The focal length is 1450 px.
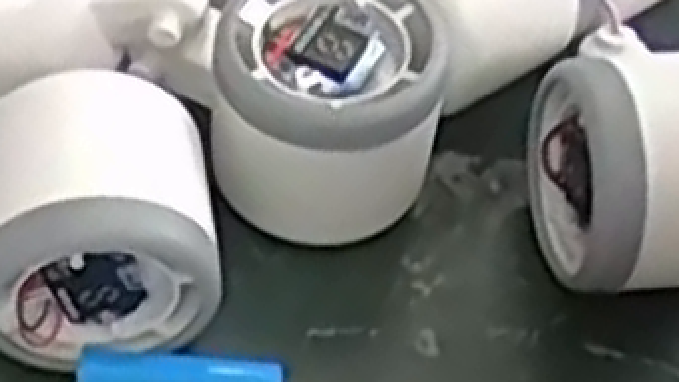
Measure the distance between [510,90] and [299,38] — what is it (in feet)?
0.23

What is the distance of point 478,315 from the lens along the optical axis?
382mm

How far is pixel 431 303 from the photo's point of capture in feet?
1.25

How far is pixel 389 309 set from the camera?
381mm

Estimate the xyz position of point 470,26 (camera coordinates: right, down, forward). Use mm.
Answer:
(34, -42, 383)

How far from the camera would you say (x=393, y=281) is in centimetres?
38.7

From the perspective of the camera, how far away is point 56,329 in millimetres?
347

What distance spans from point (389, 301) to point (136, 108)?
0.09 m

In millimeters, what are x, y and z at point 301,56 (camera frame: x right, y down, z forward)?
(-10, -33, 364)

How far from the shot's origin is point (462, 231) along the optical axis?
15.75 inches

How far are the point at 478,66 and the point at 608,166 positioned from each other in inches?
2.00

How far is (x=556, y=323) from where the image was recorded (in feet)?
1.25

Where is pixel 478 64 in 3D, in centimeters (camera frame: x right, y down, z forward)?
(3.6, -3.3, 38.9)

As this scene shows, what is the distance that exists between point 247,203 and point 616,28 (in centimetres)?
11.2

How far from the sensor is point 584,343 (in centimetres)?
37.8

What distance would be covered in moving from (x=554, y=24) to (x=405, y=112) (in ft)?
0.20

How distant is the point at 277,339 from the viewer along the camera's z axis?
370 mm
